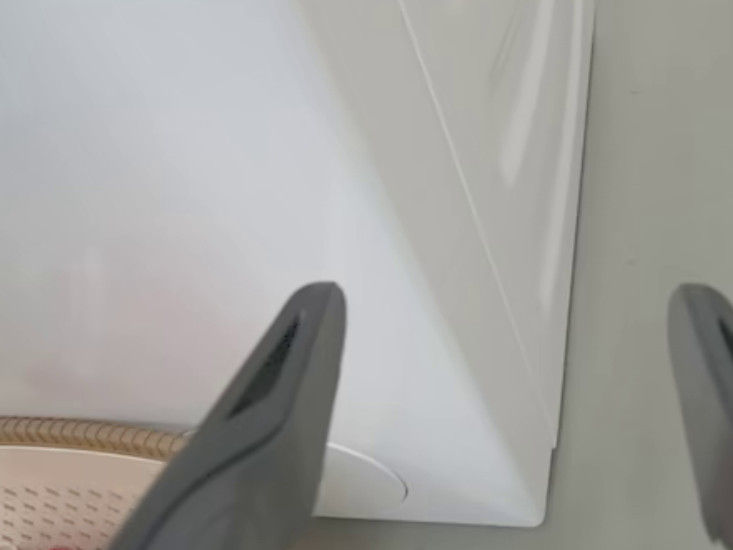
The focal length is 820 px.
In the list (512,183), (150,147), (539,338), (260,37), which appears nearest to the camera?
(260,37)

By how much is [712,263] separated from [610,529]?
18.3cm

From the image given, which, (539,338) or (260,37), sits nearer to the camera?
(260,37)

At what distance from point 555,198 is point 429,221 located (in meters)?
0.23

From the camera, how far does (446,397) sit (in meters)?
0.31

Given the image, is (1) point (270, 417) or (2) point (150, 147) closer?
(1) point (270, 417)

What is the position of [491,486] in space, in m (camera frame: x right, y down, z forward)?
(0.057, 0.097, 0.370)

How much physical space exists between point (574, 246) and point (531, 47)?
16.7 centimetres

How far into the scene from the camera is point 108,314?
11.98 inches

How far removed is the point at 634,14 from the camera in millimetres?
669

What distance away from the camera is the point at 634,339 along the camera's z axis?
1.574 feet

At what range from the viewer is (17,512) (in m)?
0.46

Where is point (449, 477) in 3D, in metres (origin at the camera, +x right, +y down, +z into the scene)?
(0.038, 0.092, 0.371)

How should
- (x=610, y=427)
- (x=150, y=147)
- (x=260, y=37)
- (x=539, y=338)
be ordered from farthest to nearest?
1. (x=610, y=427)
2. (x=539, y=338)
3. (x=150, y=147)
4. (x=260, y=37)

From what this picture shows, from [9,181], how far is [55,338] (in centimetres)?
9.4

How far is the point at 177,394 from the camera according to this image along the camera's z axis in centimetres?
34.9

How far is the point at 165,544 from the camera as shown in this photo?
0.237 ft

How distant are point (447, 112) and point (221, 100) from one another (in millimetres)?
88

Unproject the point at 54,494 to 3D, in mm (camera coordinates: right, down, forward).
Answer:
(-154, 109, 433)

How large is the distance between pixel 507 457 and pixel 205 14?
234 mm

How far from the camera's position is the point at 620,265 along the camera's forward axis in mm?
516

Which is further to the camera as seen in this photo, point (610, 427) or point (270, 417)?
point (610, 427)

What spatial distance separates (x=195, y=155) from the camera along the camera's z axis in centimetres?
22.1
